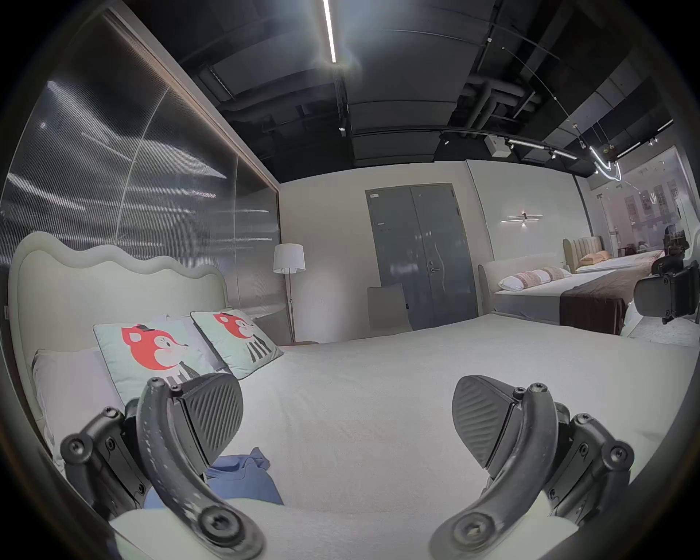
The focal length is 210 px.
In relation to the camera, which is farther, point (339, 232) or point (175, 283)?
point (339, 232)

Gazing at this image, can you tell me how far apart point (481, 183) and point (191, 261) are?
4.052 metres

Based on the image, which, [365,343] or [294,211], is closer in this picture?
[365,343]

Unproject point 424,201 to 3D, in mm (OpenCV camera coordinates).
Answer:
(1145, -1204, 2940)

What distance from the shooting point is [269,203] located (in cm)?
274.8

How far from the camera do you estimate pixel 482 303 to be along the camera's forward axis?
108.94 inches

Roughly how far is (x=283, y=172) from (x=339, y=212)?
1302mm

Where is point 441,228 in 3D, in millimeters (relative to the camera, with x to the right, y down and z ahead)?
(1385, -778, 2902)

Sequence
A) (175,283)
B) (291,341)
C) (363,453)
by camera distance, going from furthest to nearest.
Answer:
(291,341)
(175,283)
(363,453)

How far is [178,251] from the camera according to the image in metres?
1.046

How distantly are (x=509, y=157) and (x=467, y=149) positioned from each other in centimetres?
103.6

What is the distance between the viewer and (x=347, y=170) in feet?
9.990

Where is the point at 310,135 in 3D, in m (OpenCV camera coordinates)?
(-0.711, -2.564, 3.062)

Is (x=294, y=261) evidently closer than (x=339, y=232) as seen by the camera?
Yes

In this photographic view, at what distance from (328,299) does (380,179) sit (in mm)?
2009

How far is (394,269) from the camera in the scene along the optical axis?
290.5 cm

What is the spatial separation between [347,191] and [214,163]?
199.3 cm

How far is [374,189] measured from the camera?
9.826 ft

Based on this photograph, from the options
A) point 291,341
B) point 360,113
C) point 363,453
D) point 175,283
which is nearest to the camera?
point 363,453

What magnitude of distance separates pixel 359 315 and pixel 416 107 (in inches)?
110.60

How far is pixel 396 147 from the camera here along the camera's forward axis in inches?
102.59

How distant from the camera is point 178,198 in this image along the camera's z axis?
41.39 inches

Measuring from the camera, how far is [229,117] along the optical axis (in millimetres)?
2085
